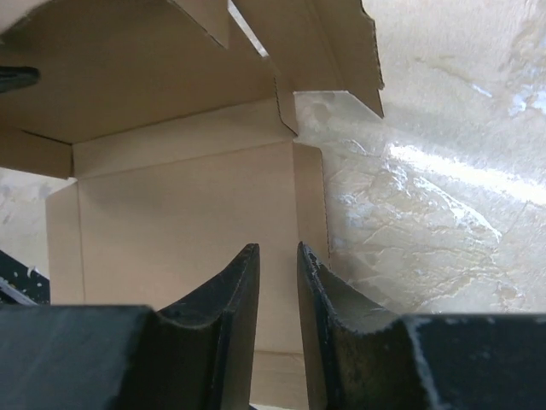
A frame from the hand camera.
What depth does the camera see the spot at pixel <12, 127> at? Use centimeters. The camera sees the spot at pixel <12, 127> at a depth of 21.9 cm.
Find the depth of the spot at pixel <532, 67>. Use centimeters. From the viewpoint of this photo, the spot at pixel <532, 67> is 16.6 cm away.
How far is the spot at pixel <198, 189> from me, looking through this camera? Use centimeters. Looking through the camera, the spot at pixel <198, 189> is about 23.3 cm away.
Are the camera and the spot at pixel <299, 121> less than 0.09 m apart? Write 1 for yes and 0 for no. 0
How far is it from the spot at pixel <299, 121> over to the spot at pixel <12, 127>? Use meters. The segment joining the spot at pixel <299, 121> and the spot at pixel <12, 127> has a length of 0.189 m.
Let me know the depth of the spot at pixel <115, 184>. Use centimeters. From where the picture was taken, the spot at pixel <115, 184> is about 25.9 cm away.
